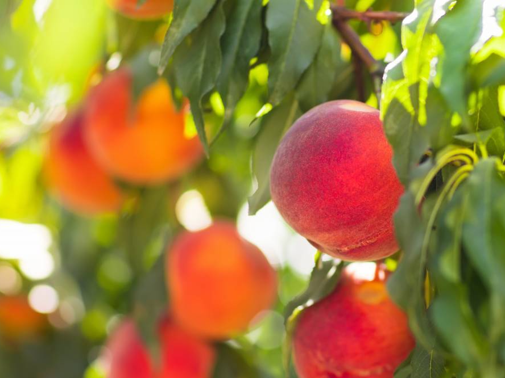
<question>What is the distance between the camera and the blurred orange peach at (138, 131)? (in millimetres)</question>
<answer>767 millimetres</answer>
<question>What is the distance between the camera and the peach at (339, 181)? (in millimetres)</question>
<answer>502 millimetres</answer>
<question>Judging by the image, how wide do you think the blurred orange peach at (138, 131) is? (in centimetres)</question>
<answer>7.8 centimetres</answer>
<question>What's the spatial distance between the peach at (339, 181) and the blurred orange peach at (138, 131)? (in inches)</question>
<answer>11.5 inches</answer>
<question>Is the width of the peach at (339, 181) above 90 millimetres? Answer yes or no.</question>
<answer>no</answer>
